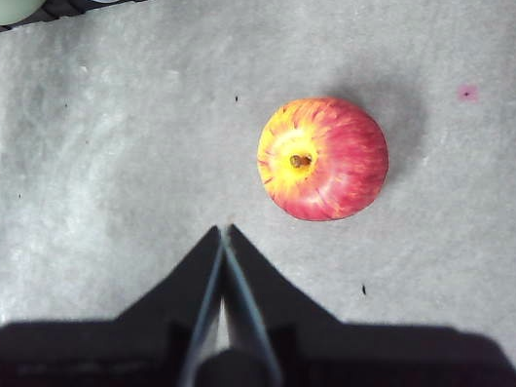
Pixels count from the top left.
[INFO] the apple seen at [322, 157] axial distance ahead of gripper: 4.0 inches.
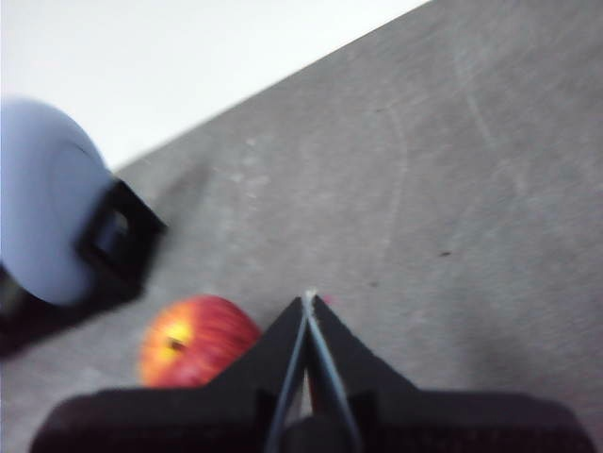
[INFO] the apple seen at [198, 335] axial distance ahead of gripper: 3.3 inches.
